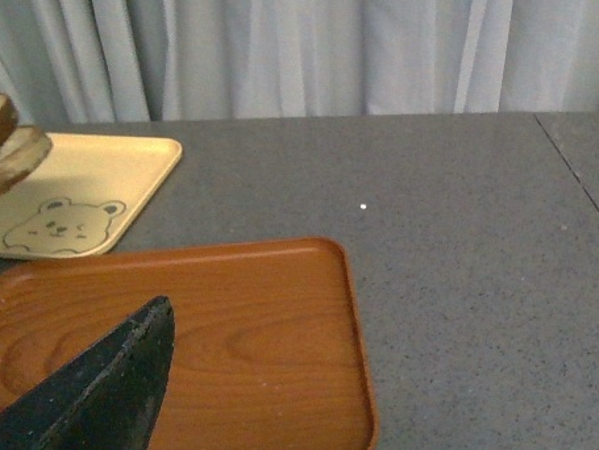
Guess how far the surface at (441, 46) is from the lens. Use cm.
63.0
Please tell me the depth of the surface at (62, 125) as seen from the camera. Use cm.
73.8
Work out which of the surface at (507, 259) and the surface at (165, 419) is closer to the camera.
surface at (165, 419)
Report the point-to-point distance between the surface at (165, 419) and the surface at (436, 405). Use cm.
17.8
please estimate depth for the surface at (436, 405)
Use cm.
34.9
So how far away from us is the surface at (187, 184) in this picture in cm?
59.4
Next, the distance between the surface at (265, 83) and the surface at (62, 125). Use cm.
28.7
